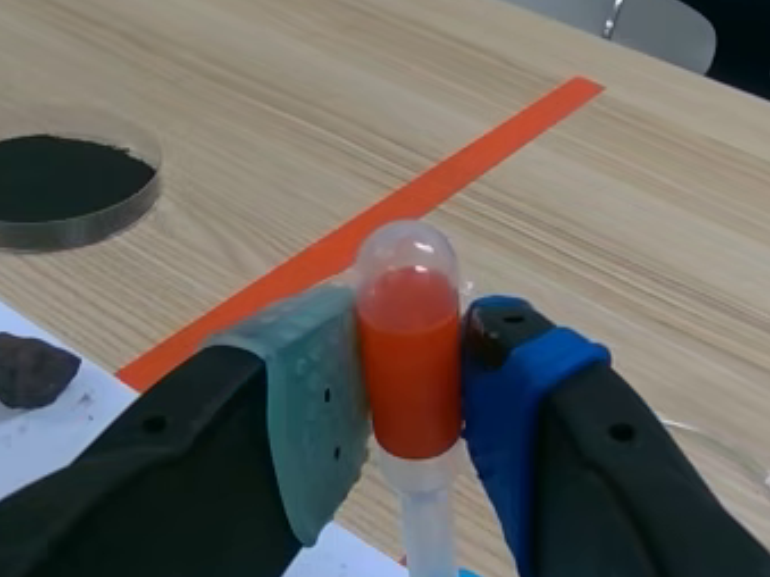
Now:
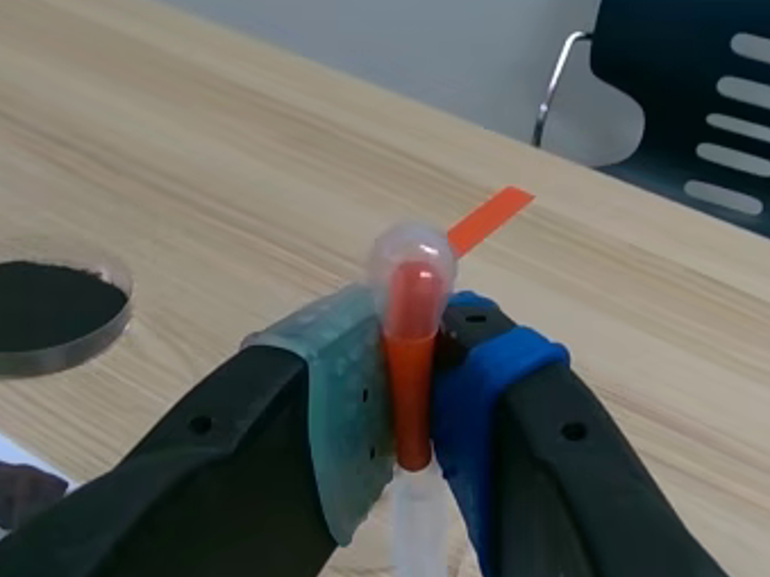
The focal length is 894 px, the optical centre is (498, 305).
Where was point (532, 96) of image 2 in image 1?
[599, 6]
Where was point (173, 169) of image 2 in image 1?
[212, 49]
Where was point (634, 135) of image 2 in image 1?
[705, 57]
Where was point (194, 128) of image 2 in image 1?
[236, 10]
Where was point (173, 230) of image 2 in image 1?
[210, 109]
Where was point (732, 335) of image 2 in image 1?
out of view
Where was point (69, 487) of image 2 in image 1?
[82, 366]
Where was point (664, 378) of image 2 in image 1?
[752, 277]
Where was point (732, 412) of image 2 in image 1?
out of view
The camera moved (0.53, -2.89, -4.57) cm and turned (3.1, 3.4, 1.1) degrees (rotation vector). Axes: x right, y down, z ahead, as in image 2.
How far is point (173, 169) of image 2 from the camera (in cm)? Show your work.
In image 1: (212, 49)
Lens distortion: small
With the camera's turn undone = (212, 49) rotated by (-3.1, -3.4, -1.1) degrees = (152, 102)
Parallax in y = 102 - 169 = -67 px
Pixels from centre = 102 - 305 = -203 px
Depth = (focal length · move down - pixels from centre · move ahead) / parallax = (894 · (-2.89) - (-203) · (-4.57)) / (-67) = (-2583.66 - 927.71) / (-67) = -3511.37 / (-67) = 52.4 cm
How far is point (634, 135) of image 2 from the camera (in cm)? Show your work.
In image 1: (705, 57)
Lens distortion: small
With the camera's turn undone = (705, 57) rotated by (-3.1, -3.4, -1.1) degrees = (643, 108)
Parallax in y = 108 - 135 = -27 px
Pixels from centre = 108 - 305 = -197 px
Depth = (focal length · move down - pixels from centre · move ahead) / parallax = (894 · (-2.89) - (-197) · (-4.57)) / (-27) = (-2583.66 - 900.29) / (-27) = -3483.95 / (-27) = 129.0 cm
